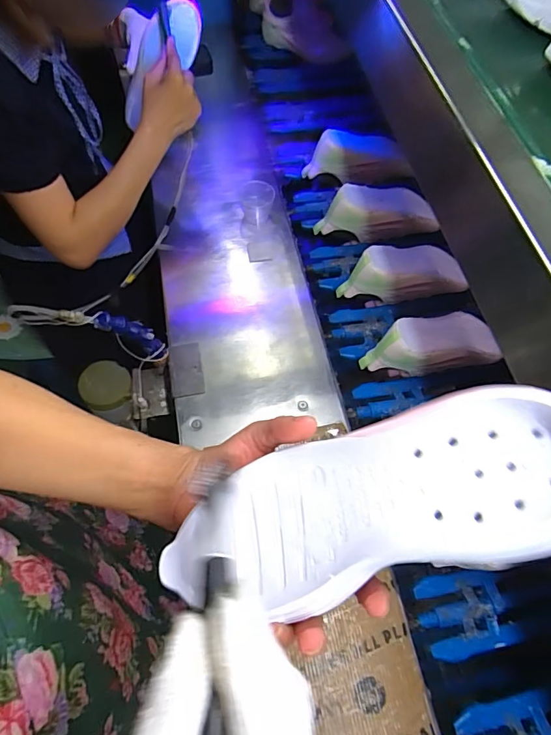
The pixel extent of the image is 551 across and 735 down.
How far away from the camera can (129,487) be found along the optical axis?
30.7 centimetres

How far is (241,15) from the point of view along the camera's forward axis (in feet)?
3.339

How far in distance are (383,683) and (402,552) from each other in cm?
37.3

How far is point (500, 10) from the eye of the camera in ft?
1.288

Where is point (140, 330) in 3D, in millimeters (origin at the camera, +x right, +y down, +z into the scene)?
(-183, -51, 610)

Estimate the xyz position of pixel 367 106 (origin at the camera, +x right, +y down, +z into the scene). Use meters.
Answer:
(0.184, -0.525, 0.905)

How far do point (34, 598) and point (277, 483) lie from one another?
20.0 cm

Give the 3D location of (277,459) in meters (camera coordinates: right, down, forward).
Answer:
(0.001, 0.056, 0.276)

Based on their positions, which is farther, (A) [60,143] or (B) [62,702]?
(A) [60,143]

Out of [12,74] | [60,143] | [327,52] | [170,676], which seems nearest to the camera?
[170,676]

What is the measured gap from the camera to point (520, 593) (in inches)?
21.80

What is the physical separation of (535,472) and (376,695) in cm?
41.7

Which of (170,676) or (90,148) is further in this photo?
(90,148)

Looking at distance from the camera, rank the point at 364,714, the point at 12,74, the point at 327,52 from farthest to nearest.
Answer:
the point at 327,52 > the point at 12,74 > the point at 364,714

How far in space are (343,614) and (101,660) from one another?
27.7 cm

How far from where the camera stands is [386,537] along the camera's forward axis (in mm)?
228

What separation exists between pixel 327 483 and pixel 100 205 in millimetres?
568

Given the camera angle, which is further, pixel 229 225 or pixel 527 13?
pixel 229 225

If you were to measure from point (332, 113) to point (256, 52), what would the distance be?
0.280 meters

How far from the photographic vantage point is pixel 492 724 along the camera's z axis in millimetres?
499

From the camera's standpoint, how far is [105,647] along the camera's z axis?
1.194ft

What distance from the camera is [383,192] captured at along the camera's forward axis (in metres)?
0.762

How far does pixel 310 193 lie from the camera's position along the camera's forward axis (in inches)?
33.11
